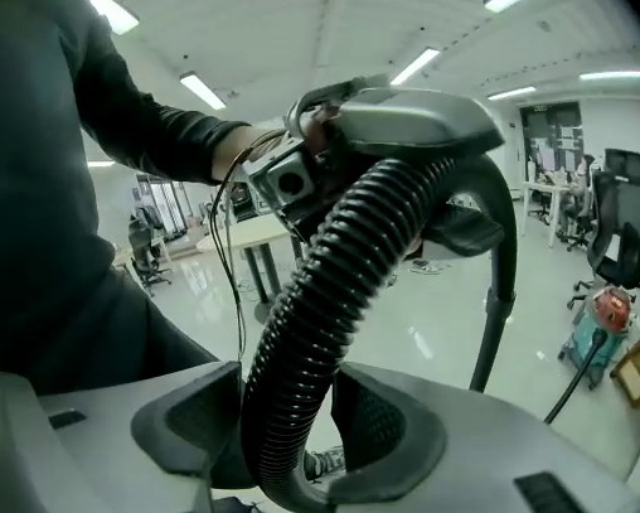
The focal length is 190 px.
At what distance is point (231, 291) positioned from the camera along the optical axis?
209.1cm

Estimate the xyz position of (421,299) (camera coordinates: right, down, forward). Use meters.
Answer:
(0.832, 0.336, 1.485)

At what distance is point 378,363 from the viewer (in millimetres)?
1008

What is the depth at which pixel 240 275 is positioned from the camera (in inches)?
98.04

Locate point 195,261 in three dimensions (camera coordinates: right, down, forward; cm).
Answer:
(-270.9, 8.7, 364.4)

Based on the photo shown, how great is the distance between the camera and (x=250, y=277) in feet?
7.73

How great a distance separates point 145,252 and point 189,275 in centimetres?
85.6

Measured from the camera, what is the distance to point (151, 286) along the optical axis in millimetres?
2452

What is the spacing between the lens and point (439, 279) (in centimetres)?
170.4

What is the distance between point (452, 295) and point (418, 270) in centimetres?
49.9

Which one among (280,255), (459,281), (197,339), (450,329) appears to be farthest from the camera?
(280,255)

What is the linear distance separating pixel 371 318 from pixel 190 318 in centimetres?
175.3

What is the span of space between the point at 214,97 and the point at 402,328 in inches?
140.13

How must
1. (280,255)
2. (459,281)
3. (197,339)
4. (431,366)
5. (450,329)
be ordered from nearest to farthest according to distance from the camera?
1. (431,366)
2. (450,329)
3. (197,339)
4. (459,281)
5. (280,255)

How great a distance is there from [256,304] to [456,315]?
67.08 inches

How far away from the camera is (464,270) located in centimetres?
175.5

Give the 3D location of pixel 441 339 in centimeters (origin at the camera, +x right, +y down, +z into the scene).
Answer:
(78.4, 50.6, 108.0)

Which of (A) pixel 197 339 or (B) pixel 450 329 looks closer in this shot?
(B) pixel 450 329

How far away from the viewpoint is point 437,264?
1940 mm

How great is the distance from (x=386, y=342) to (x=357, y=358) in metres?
0.22

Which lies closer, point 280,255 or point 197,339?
point 197,339

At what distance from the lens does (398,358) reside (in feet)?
3.34

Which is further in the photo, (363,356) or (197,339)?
(197,339)
